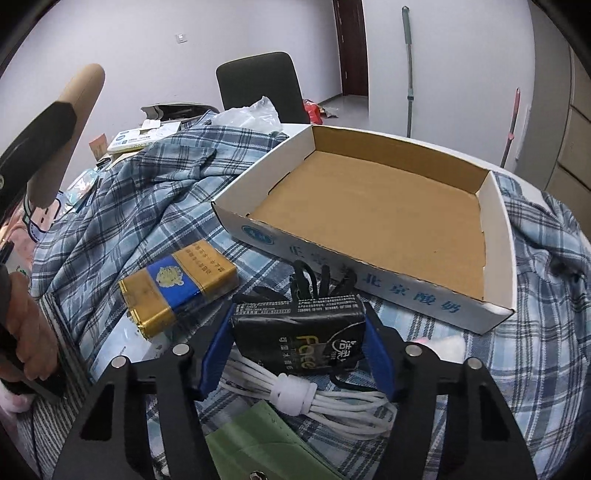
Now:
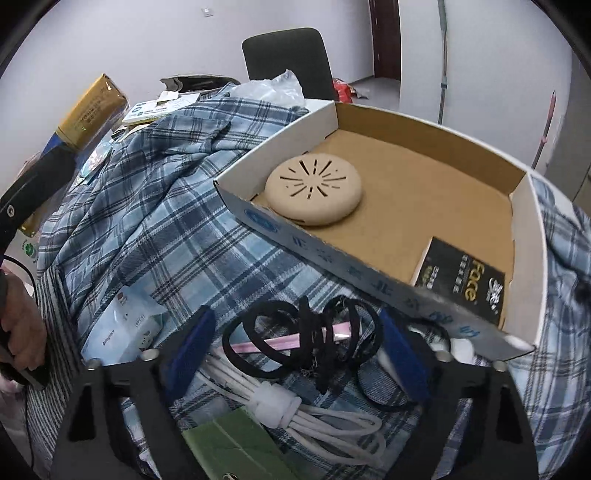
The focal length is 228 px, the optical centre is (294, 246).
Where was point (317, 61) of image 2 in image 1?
[288, 85]
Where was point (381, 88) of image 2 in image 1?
[349, 106]
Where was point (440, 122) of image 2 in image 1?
[408, 134]
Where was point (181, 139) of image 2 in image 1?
[169, 167]
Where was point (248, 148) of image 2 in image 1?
[235, 173]
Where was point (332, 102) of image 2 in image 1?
[309, 126]
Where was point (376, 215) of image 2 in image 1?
[358, 223]
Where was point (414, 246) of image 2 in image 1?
[394, 246]
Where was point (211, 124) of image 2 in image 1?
[197, 151]
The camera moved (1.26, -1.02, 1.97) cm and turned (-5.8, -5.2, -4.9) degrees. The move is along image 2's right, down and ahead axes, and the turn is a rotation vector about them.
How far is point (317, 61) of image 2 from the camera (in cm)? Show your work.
Same point in image 1: (288, 85)
Lens distortion: too large to triangulate
Depth by eye ≈ 74.2 cm
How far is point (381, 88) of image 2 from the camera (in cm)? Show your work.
Same point in image 1: (349, 106)
Lens distortion: too large to triangulate
Depth by eye ≈ 249.9 cm
